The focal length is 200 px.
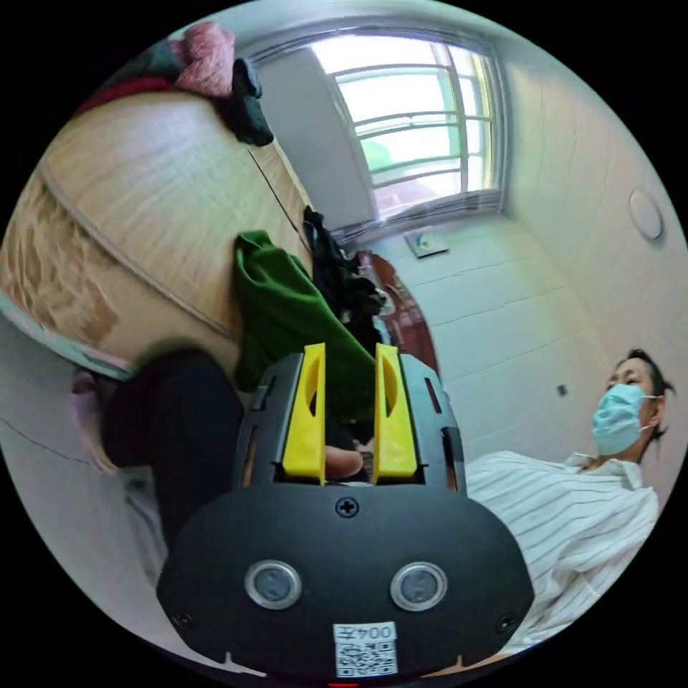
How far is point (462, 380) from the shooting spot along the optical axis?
1.968 meters

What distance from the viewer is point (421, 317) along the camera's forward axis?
2358 mm

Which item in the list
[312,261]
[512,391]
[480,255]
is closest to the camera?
[312,261]

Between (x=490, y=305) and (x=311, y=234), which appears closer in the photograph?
(x=311, y=234)

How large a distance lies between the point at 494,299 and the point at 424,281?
987 millimetres

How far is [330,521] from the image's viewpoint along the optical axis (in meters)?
0.042

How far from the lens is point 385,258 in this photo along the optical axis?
3.019 metres

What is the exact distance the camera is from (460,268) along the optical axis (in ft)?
8.147

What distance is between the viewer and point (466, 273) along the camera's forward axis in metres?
2.426

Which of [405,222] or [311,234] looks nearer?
[311,234]

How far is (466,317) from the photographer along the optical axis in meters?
2.210

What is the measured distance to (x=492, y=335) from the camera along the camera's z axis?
6.582 ft

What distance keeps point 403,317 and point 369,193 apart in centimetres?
201.0

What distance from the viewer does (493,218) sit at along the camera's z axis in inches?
102.77

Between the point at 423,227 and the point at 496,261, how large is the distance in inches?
54.65

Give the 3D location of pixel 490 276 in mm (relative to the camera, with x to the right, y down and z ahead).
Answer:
(1971, -1032, 2269)

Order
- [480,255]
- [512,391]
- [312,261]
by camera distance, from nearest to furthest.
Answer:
[312,261] → [512,391] → [480,255]

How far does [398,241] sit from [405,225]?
327 millimetres

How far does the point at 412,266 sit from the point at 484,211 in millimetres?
2047

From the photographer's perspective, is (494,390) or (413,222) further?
(413,222)

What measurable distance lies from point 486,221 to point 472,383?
295.5 centimetres

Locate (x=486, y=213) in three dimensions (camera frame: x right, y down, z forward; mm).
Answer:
(2590, -2578, 2687)

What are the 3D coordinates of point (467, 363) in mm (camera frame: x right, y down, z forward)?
(1329, 133, 2013)
